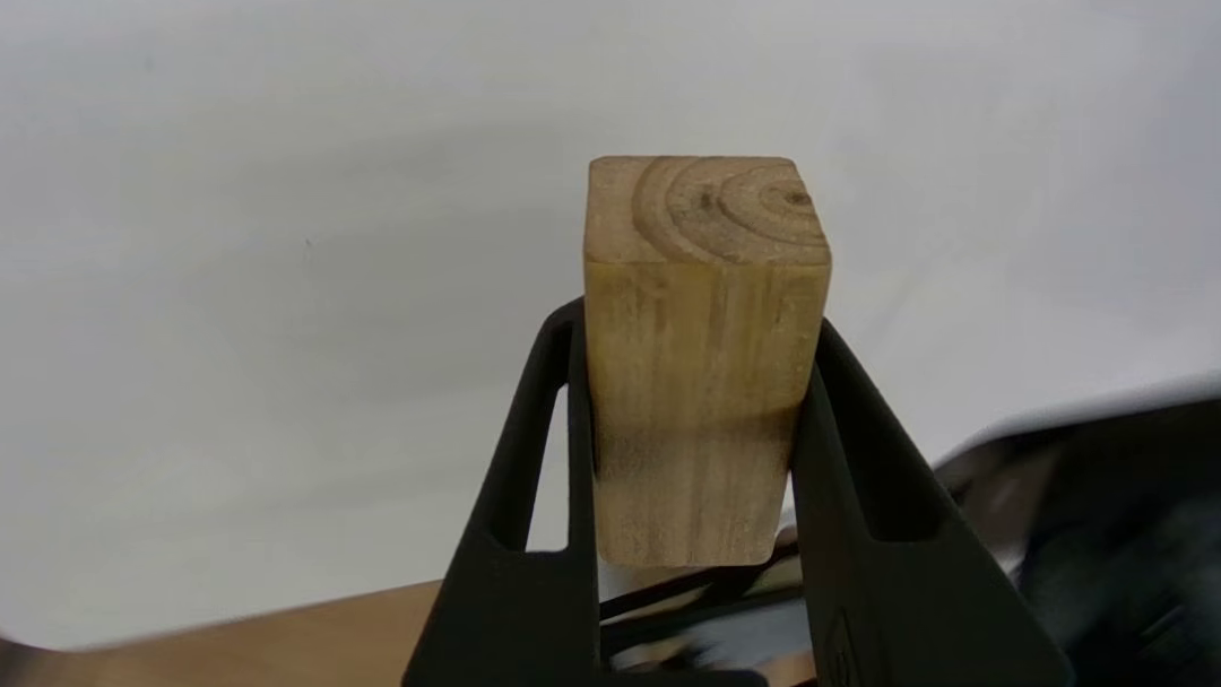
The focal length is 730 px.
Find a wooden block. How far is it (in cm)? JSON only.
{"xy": [709, 260], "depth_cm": 8.5}
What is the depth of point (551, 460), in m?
0.293
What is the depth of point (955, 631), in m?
0.065
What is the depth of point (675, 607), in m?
0.375
